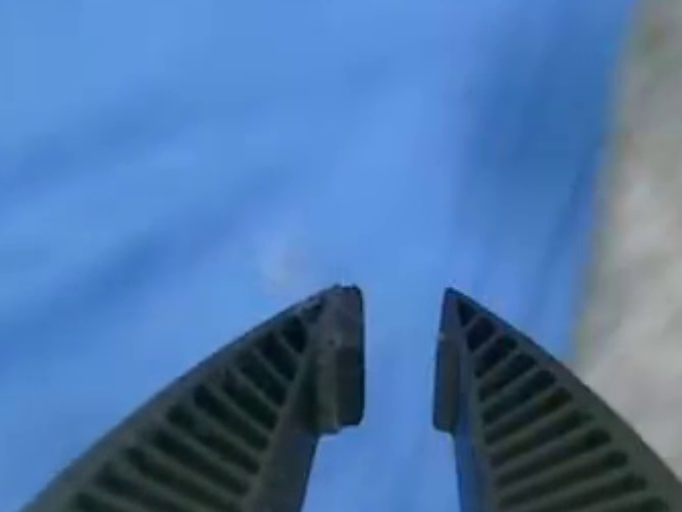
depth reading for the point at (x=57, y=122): 18 centimetres
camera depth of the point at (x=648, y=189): 18 centimetres
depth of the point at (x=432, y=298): 19 centimetres
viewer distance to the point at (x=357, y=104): 18 centimetres
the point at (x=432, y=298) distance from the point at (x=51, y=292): 8 centimetres
